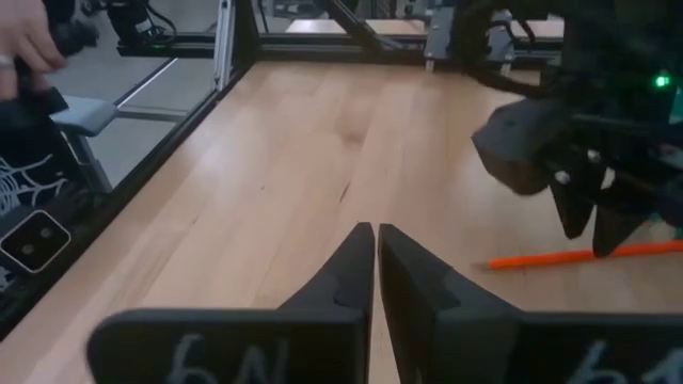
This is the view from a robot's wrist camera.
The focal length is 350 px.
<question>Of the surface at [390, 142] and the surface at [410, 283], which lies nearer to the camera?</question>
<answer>It looks like the surface at [410, 283] is nearer.</answer>
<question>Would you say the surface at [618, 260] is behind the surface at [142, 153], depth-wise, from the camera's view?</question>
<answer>no</answer>
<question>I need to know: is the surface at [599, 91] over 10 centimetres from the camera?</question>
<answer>yes</answer>
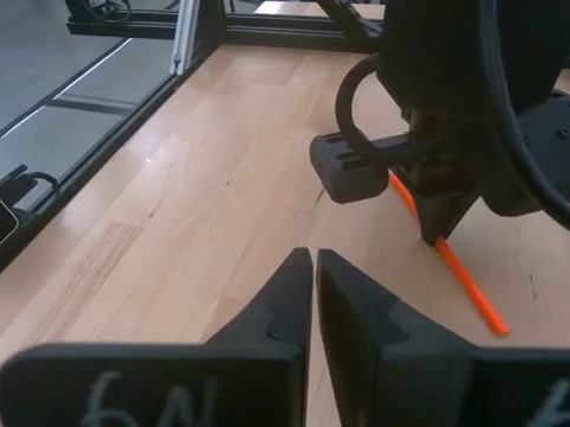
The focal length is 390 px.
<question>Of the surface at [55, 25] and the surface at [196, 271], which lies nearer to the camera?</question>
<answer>It looks like the surface at [196, 271] is nearer.</answer>
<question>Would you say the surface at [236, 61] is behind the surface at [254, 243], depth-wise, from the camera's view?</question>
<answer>yes</answer>
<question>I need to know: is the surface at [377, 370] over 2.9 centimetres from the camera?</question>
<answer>yes</answer>
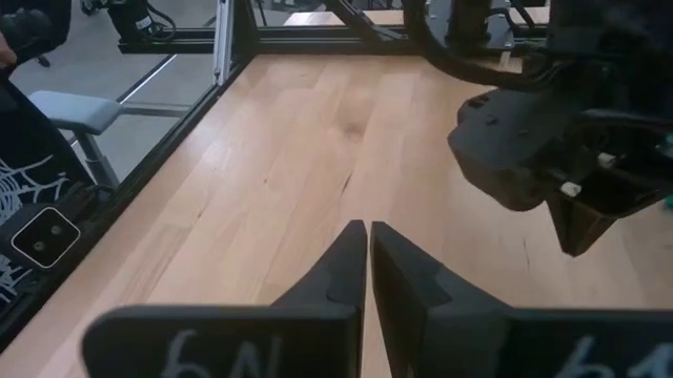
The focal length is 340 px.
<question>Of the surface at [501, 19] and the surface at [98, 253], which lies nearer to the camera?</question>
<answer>It looks like the surface at [98, 253] is nearer.</answer>
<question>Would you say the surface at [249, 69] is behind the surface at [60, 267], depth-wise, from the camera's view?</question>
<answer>yes</answer>
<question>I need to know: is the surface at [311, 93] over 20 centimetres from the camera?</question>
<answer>yes</answer>
